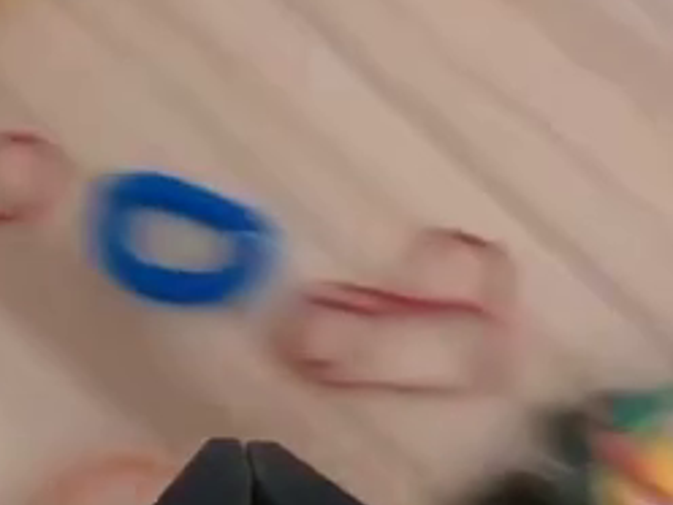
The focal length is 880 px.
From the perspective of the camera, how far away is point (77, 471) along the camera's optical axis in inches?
10.00

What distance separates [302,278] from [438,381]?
5.4 centimetres

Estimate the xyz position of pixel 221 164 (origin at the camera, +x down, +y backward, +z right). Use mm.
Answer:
(-29, -295, -39)

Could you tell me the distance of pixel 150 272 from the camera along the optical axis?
0.911ft

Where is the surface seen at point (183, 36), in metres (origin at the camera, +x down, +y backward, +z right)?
(-0.074, -0.307, -0.054)

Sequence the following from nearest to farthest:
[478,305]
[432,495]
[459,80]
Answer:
[432,495] → [478,305] → [459,80]

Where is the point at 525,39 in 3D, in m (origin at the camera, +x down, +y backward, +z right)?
(-0.074, -0.332, 0.064)

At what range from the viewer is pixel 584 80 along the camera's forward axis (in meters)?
0.332

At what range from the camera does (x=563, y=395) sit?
0.961 feet

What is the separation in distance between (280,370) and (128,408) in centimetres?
4.9

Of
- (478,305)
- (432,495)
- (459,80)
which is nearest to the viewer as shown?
(432,495)

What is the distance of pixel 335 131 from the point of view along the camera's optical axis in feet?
1.006

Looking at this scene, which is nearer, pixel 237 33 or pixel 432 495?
pixel 432 495

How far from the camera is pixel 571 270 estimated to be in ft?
1.009

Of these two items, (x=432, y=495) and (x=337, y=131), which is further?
(x=337, y=131)

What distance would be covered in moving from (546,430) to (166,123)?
6.19 inches

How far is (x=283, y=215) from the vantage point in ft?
0.962

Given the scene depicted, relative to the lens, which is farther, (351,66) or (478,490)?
(351,66)

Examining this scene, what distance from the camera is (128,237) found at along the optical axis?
280mm

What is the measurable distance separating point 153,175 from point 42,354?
69 millimetres

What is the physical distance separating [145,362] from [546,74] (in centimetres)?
17.2

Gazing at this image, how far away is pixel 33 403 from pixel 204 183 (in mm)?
91

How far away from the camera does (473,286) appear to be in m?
0.299
